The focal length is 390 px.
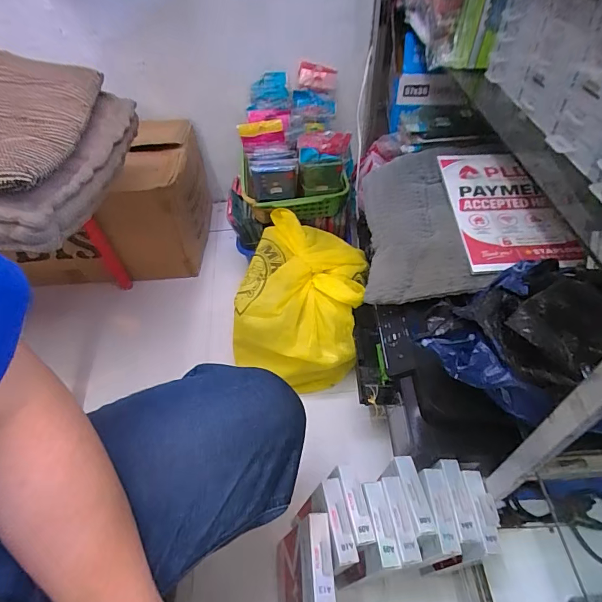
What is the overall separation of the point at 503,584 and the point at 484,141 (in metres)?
0.813

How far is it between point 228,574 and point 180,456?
1.393 ft

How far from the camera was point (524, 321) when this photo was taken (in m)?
0.388

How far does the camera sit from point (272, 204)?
3.029 ft

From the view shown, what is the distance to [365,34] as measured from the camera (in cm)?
106.6

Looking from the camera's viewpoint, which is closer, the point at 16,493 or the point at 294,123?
the point at 16,493

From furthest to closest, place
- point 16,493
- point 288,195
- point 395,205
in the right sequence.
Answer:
point 288,195
point 395,205
point 16,493

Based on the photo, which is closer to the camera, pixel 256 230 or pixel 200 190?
pixel 256 230

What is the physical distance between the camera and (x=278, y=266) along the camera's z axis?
838 millimetres

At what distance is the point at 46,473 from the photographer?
284mm

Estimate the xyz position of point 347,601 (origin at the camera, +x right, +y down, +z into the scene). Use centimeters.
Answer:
(7.4, 47.9, 61.7)

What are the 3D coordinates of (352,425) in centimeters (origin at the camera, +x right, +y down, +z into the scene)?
(10.8, 26.3, 81.8)

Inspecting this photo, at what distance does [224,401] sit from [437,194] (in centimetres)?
56.7

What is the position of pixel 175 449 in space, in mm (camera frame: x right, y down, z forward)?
(-122, 144, 377)

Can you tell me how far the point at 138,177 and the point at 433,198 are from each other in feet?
2.132

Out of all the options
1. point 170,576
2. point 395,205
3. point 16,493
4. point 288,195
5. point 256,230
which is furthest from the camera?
point 256,230

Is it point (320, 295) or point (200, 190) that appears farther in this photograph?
point (200, 190)

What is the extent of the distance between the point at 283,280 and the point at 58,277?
70.2cm

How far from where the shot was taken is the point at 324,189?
92.0 cm

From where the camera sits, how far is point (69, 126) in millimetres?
631

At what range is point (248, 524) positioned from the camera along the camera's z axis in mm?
412

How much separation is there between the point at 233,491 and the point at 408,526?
0.845 ft

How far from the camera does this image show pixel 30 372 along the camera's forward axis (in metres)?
0.289
